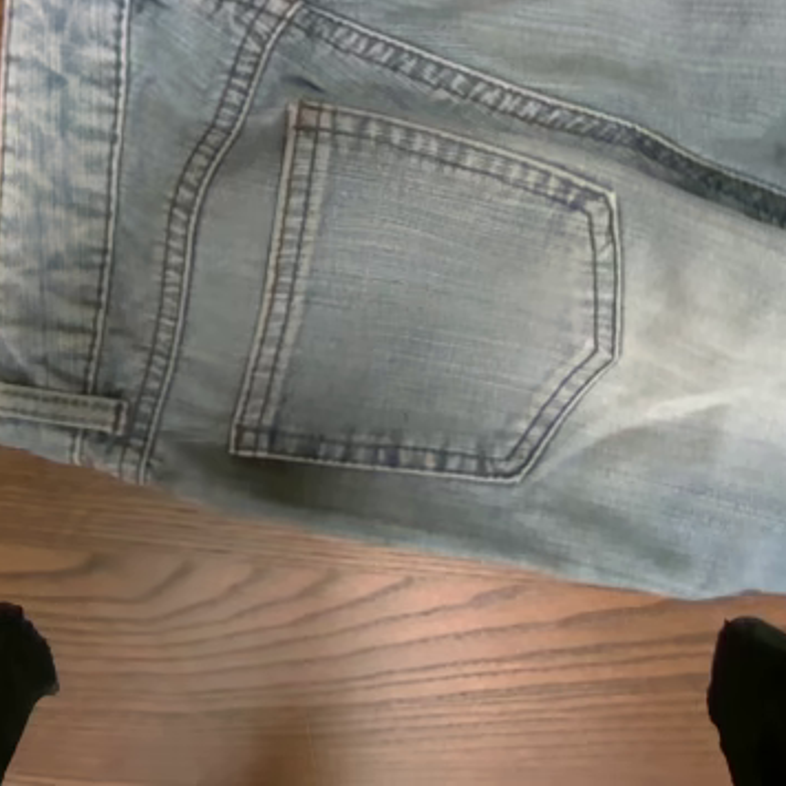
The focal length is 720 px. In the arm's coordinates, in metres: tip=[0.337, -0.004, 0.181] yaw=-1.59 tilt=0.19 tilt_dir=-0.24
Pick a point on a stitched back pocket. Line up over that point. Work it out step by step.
Stitched back pocket: pixel (433, 345)
Spot straight below the gripper: (354, 351)
Offset right in the picture ≈ 0.029 m
Offset up in the picture ≈ 0.003 m
Picture right, in the arm's axes = (cos(yaw), sin(yaw)) = (cos(-1.59), sin(-1.59)) = (-0.019, -1.000)
Picture up, in the arm's axes = (-sin(yaw), cos(yaw)) = (1.000, -0.019)
Move = offset right × picture right + offset up × picture up = 0.029 × (-0.019, -1.000) + 0.003 × (1.000, -0.019) = (0.002, -0.029) m
New position = tip + move = (0.337, -0.004) + (0.002, -0.029) = (0.339, -0.033) m
Length of the move = √(0.002² + (-0.029)²) = 0.029 m
Already lined up (within 0.02 m)? 0.029 ≥ 0.02, so no
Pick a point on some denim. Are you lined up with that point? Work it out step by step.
Denim: pixel (478, 281)
Spot straight below the gripper: (354, 351)
Offset right in the picture ≈ 0.044 m
Offset up in the picture ≈ 0.027 m
Picture right, in the arm's axes = (cos(yaw), sin(yaw)) = (cos(-1.59), sin(-1.59)) = (-0.019, -1.000)
Picture up, in the arm's axes = (-sin(yaw), cos(yaw)) = (1.000, -0.019)
Move = offset right × picture right + offset up × picture up = 0.044 × (-0.019, -1.000) + 0.027 × (1.000, -0.019) = (0.026, -0.045) m
New position = tip + move = (0.337, -0.004) + (0.026, -0.045) = (0.363, -0.049) m
Length of the move = √(0.026² + (-0.045)²) = 0.052 m
Lined up (within 0.02 m)? 0.052 ≥ 0.02, so no
